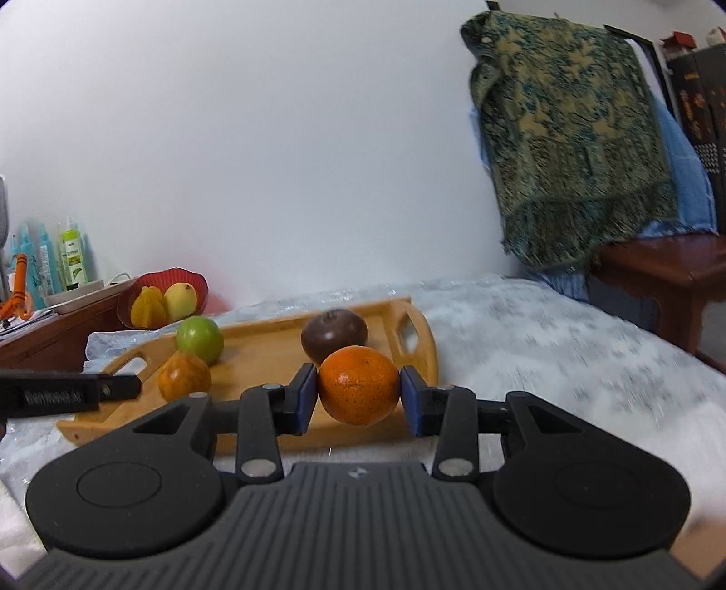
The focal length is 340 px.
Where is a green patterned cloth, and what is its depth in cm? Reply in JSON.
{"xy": [568, 124], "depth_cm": 62.3}
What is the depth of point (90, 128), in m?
0.688
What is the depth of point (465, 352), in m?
0.324
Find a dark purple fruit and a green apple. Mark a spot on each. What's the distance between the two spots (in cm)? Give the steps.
Dark purple fruit: at (334, 330), depth ≈ 31.6 cm
Green apple: at (200, 336), depth ≈ 35.4 cm
Offset in the image plane ≈ 15.9 cm
Depth offset = 35.4 − 31.6 = 3.8 cm
Straight-line distance = √(offset in the image plane² + depth offset²) = √(15.9² + 3.8²) = 16.3 cm
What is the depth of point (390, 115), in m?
0.720
